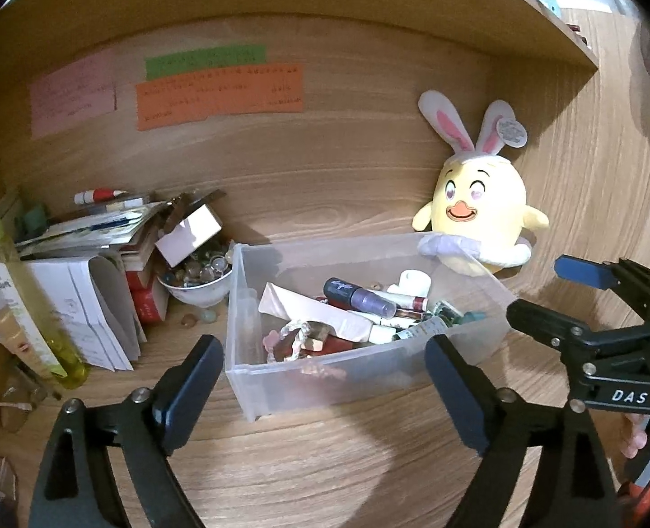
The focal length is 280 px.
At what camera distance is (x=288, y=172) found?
1.142ft

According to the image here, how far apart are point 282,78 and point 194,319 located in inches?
12.06

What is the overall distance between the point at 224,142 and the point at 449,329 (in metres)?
0.315

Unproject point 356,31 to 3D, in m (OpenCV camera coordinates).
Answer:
(0.041, -0.303, 0.266)

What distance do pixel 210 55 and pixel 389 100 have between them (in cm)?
24.4

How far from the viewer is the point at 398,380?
0.215 metres

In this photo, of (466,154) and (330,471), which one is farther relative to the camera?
(466,154)

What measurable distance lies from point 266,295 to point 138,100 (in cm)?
28.5

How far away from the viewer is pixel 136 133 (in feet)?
0.824

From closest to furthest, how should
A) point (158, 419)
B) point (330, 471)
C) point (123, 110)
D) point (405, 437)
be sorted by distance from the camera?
point (158, 419)
point (330, 471)
point (405, 437)
point (123, 110)

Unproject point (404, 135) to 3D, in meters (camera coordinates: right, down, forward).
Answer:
(0.119, -0.190, 0.368)

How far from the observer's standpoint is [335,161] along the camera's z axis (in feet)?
1.182

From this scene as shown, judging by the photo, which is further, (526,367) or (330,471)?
(526,367)

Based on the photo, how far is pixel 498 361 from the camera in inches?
9.74

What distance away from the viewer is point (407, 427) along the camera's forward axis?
0.196 m

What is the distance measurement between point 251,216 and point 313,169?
0.104 metres

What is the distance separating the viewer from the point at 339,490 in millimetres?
151

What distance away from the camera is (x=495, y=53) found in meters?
0.289

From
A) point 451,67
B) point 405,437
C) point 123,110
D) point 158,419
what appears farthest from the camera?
point 451,67

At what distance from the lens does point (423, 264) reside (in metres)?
0.359

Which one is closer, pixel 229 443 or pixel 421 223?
pixel 229 443

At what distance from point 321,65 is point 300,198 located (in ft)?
0.606

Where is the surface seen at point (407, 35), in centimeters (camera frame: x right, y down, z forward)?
(11.8, -32.4, 28.1)
